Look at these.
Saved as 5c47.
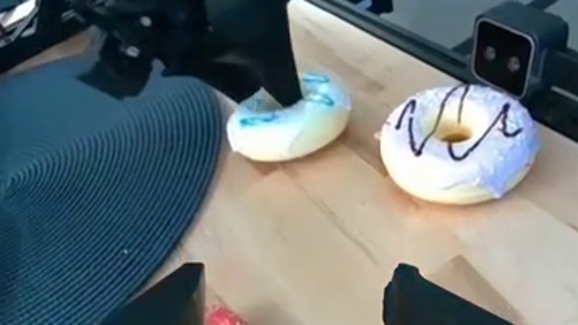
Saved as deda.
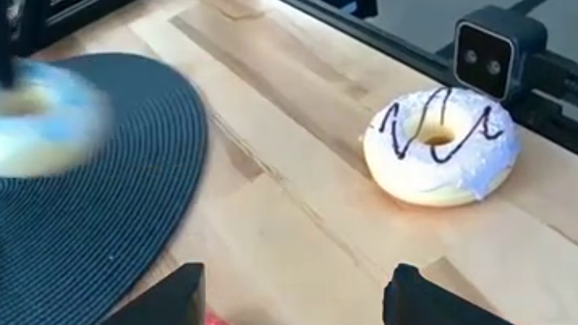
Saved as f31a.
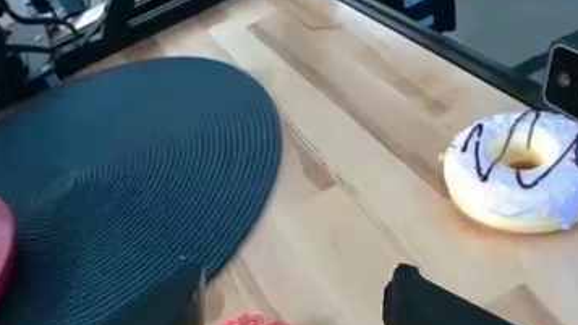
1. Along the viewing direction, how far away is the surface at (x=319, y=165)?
approximately 37.9 centimetres
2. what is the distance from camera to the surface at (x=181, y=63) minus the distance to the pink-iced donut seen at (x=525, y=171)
approximately 26.6 centimetres
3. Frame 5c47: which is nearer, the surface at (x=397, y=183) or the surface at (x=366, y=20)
the surface at (x=397, y=183)
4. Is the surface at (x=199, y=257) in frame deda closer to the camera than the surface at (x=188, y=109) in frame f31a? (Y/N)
Y
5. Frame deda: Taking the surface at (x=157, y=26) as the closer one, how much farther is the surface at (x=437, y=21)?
approximately 132.9 centimetres
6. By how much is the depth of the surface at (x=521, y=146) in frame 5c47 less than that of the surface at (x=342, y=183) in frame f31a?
7.0 centimetres
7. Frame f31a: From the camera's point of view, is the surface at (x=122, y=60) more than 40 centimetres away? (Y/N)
Y
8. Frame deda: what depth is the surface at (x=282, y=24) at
approximately 49.9 centimetres
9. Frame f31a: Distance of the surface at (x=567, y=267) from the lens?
approximately 27.1 centimetres
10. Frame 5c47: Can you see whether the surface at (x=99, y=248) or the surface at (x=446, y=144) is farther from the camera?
the surface at (x=99, y=248)
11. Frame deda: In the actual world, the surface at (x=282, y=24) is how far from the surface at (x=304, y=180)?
approximately 21.0 centimetres
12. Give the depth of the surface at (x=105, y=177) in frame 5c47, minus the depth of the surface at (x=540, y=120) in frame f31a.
8.5 centimetres
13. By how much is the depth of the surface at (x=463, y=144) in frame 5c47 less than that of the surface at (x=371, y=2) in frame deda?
48.4 centimetres
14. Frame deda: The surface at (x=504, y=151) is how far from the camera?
approximately 29.2 centimetres
